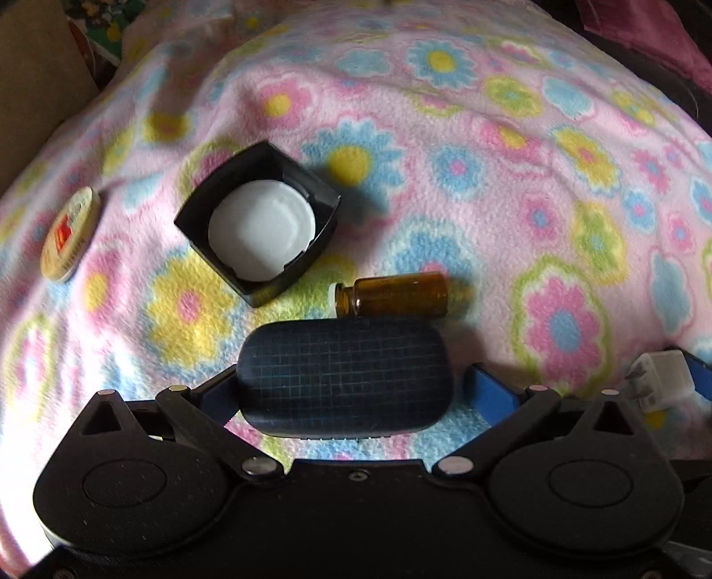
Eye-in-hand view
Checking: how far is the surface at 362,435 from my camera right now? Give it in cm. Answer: Approximately 10.6 centimeters.
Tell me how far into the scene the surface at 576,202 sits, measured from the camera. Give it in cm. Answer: Maybe 16.7 centimeters.
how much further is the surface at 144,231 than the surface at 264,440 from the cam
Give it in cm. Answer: 3.3 centimeters, approximately.
